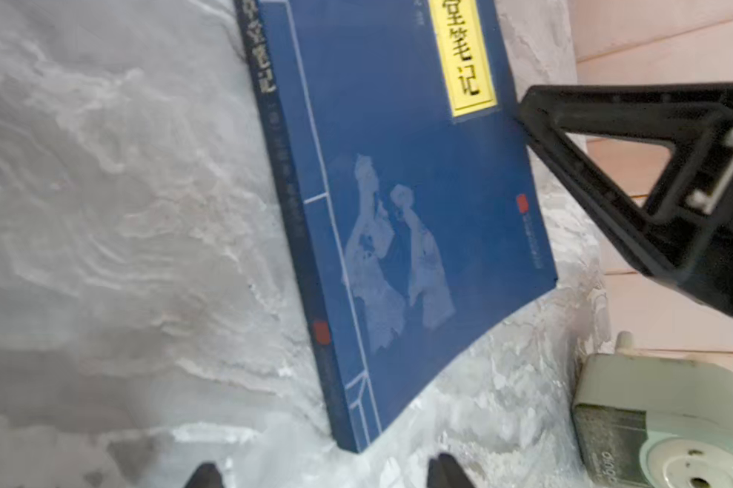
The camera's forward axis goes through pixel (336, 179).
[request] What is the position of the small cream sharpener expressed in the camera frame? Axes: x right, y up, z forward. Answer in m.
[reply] (0.183, -0.112, 0.270)
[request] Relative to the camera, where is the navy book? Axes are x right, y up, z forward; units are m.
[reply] (0.017, 0.034, 0.158)
